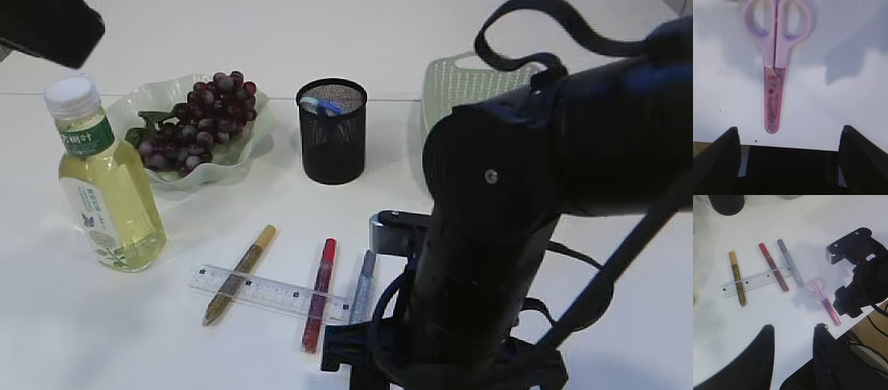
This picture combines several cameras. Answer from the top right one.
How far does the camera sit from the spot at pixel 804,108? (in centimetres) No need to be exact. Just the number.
19

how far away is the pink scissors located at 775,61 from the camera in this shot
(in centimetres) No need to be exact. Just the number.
16

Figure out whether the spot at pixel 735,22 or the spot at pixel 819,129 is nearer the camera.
spot at pixel 735,22

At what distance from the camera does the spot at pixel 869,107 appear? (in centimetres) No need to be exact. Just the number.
18

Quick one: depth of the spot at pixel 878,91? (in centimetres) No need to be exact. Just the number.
17

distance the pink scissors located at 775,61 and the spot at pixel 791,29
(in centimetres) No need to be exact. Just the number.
3

